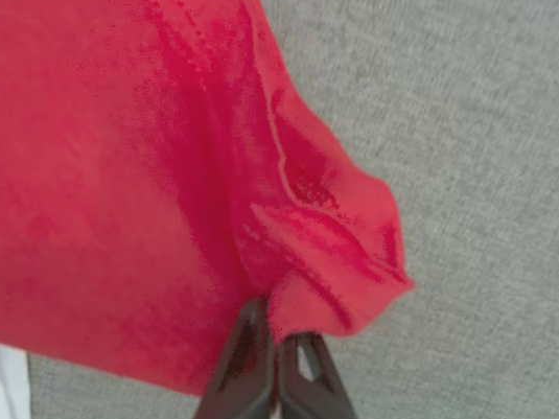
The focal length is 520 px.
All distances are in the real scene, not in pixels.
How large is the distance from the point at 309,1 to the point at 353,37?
0.013 meters

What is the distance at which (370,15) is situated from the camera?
0.125 m

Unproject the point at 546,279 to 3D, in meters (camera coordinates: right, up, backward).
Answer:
(0.073, -0.020, -0.143)

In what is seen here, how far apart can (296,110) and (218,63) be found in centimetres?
2.0

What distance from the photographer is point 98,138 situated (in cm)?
12.2

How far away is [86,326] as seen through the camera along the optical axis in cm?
13.1

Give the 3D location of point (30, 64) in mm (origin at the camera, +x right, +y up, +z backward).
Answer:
(-56, 33, -117)

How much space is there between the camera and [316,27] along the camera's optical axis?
0.407ft

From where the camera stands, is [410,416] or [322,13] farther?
[410,416]

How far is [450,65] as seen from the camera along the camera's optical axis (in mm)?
129

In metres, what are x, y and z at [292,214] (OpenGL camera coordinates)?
(0.003, -0.001, -0.116)

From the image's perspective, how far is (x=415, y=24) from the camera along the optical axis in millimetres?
126

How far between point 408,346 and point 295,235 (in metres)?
0.053

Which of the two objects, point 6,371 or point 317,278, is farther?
point 6,371

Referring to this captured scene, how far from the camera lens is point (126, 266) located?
12.8 centimetres

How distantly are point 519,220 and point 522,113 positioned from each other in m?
0.028

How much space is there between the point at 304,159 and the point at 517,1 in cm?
6.3

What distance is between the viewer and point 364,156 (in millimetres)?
131

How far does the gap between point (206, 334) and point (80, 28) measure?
8.0 cm

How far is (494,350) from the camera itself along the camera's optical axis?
14.6 centimetres

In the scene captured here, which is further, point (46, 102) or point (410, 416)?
point (410, 416)
